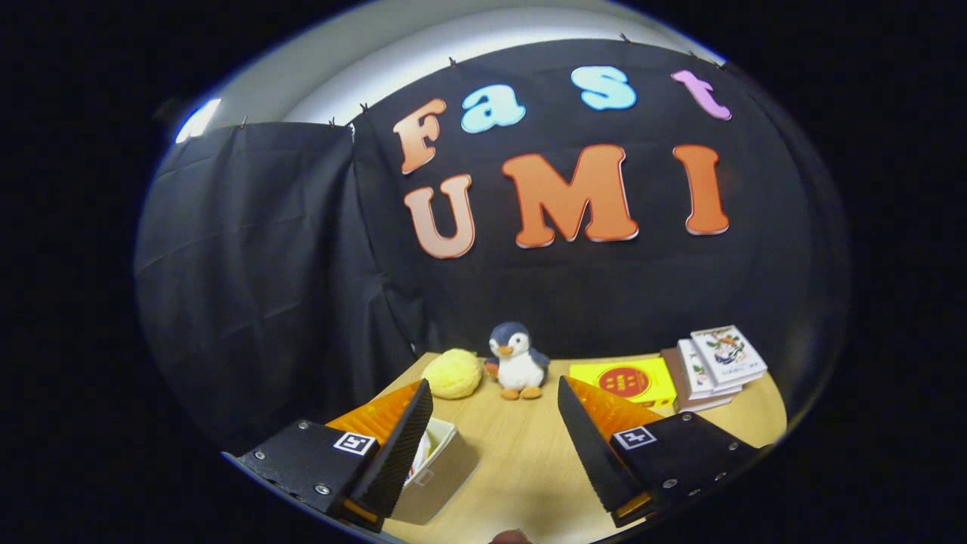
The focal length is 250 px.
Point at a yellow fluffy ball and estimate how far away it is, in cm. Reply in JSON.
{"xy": [453, 374], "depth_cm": 60.2}
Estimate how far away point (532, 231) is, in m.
0.762
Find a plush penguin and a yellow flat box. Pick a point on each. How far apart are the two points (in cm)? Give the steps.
Plush penguin: at (517, 359), depth: about 59.8 cm
Yellow flat box: at (627, 381), depth: about 48.7 cm
Offset across the image: about 26.4 cm
Depth offset = 59.8 - 48.7 = 11.1 cm
Straight-line distance = sqrt(offset across the image^2 + depth offset^2) = sqrt(26.4^2 + 11.1^2) = 28.6 cm
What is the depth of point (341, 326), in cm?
96.7
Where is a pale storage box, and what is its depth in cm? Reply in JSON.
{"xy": [438, 461], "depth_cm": 26.6}
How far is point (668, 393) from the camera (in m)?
0.395
